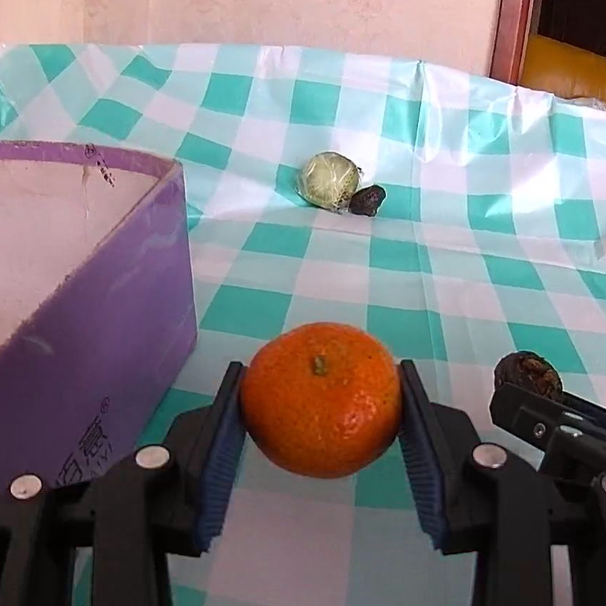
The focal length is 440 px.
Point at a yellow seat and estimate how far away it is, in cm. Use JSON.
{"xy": [597, 85], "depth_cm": 122.0}
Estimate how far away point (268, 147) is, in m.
0.503
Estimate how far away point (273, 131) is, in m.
0.509
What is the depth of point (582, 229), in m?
0.461
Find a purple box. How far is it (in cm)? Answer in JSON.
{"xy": [97, 354], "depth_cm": 14.7}
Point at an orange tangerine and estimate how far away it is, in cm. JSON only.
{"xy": [321, 400], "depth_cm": 9.4}
